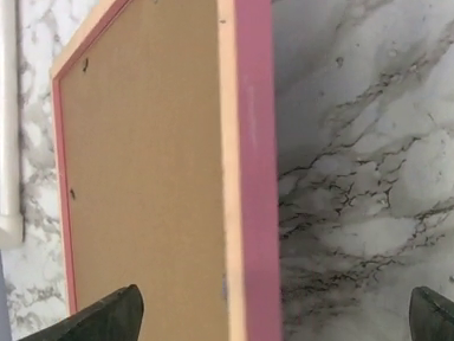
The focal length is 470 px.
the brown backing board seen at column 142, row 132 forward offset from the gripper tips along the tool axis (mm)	176
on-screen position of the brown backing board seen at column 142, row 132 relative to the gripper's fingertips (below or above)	above
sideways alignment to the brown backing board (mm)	95 left
